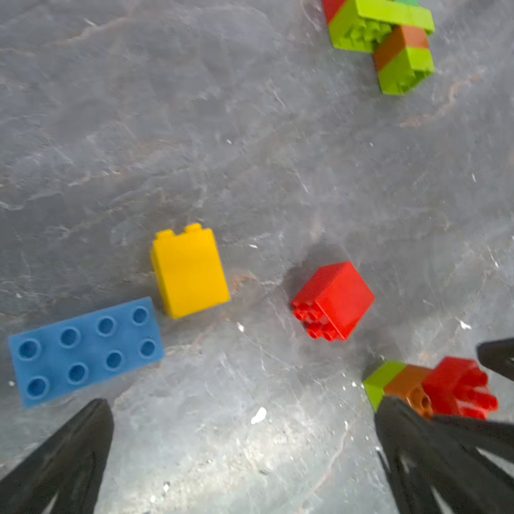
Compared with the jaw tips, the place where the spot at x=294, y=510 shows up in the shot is lower.
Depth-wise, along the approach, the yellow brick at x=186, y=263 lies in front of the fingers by 7.2 cm.
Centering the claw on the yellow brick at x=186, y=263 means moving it 3.0 cm left and 1.8 cm up.
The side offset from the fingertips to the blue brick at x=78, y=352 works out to 7.9 cm left.
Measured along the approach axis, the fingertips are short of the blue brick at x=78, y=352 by 4.2 cm.
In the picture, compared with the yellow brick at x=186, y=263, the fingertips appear lower.
